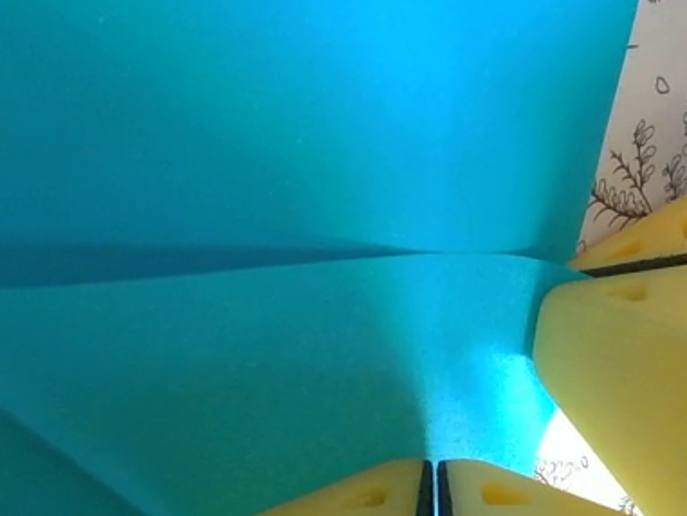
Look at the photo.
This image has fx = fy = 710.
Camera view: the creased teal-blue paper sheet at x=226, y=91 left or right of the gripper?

Left.

